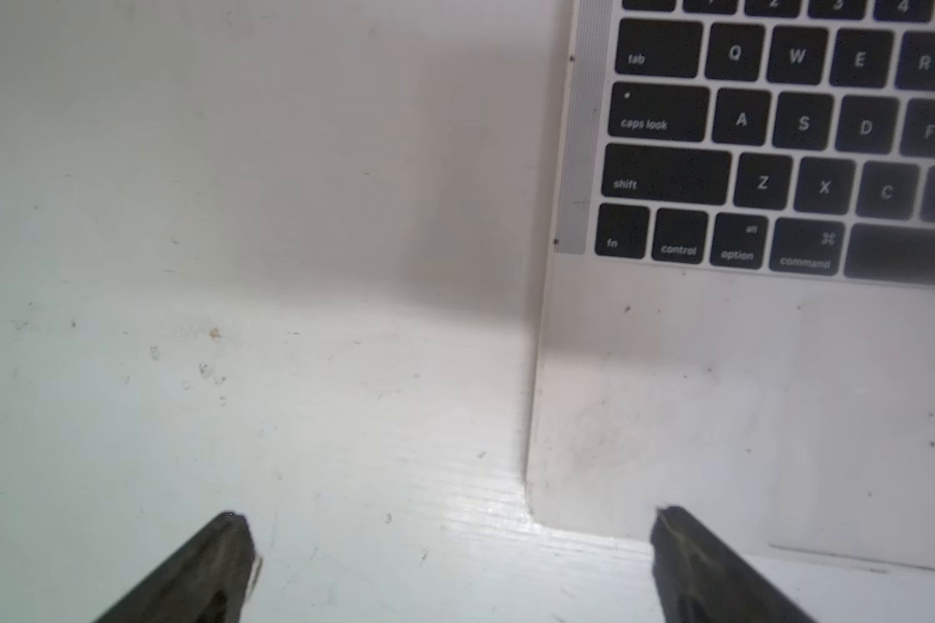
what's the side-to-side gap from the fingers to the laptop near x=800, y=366 right: 116 mm
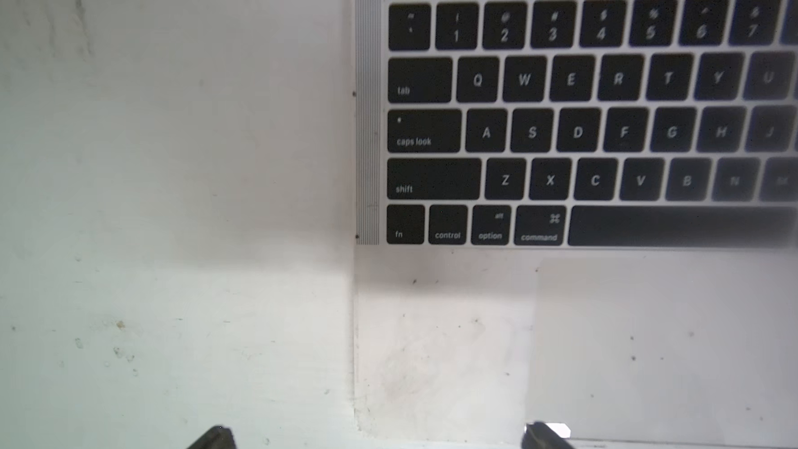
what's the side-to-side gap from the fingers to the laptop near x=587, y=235 right: 91 mm
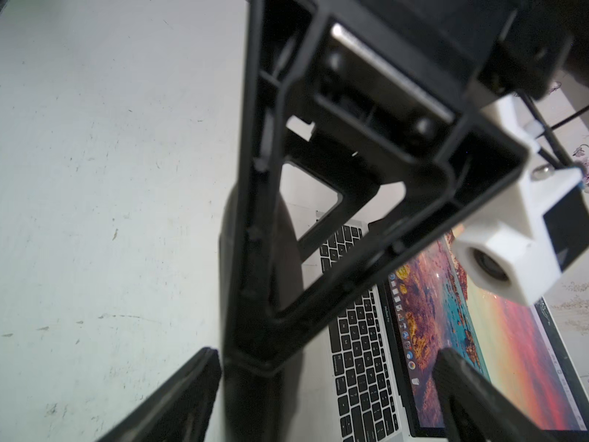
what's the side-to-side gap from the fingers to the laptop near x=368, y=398 right: 12 mm
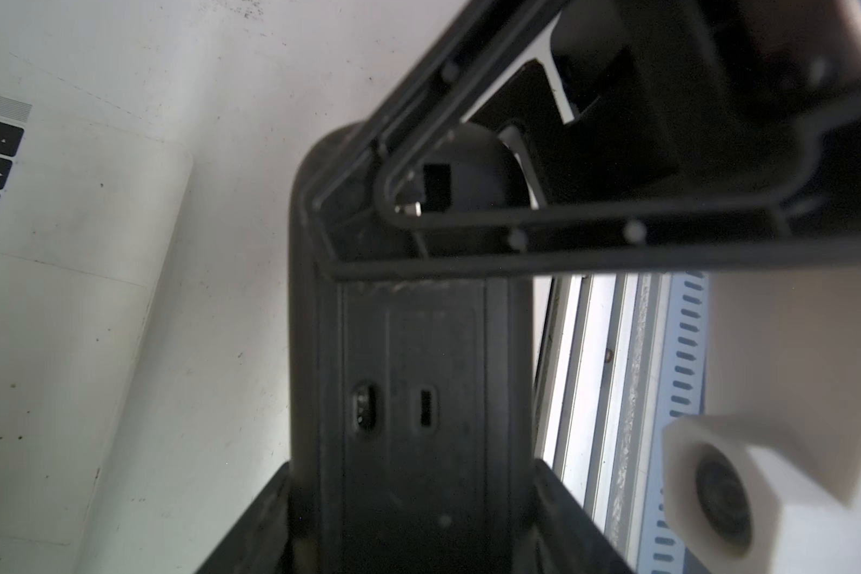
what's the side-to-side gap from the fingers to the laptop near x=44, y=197 left: 218 mm
